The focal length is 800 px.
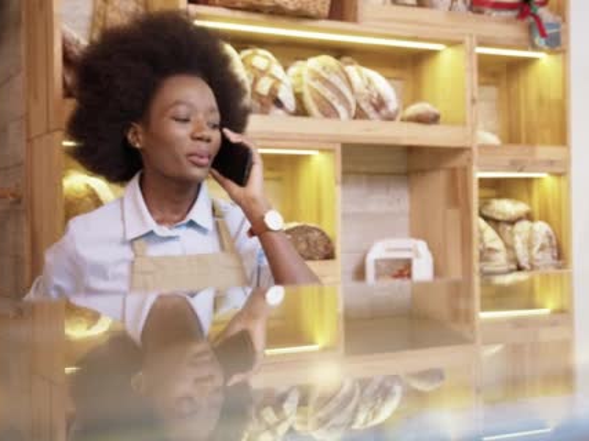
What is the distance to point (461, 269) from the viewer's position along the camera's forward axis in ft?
8.18

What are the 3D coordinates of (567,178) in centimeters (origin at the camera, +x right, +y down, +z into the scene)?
(93, -14, 271)

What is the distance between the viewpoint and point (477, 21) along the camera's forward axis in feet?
8.22

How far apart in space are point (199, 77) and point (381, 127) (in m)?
0.63

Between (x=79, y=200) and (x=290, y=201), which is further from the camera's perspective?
(x=290, y=201)

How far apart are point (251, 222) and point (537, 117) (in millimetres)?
1326

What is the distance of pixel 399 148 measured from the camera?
8.81 ft

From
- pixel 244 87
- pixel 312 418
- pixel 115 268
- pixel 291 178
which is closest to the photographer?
pixel 312 418

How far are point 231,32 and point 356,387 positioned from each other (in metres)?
2.11

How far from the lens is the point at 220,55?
198 cm

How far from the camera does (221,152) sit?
2004mm

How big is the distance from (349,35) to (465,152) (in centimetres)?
51

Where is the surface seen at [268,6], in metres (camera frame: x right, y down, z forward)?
(-0.07, -0.57, 2.16)

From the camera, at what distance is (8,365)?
345mm

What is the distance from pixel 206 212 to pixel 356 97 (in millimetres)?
709

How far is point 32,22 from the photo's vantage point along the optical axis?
2.02 meters

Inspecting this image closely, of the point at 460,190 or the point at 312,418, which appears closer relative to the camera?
the point at 312,418

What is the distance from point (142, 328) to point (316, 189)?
191cm

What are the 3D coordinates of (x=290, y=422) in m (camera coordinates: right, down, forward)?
(0.00, 0.05, 0.21)

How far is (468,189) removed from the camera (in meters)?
2.48

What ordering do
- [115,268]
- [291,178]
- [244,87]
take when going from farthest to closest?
[291,178] > [244,87] > [115,268]

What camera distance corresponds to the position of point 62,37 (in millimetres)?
1969

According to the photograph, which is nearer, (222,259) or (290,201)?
(222,259)
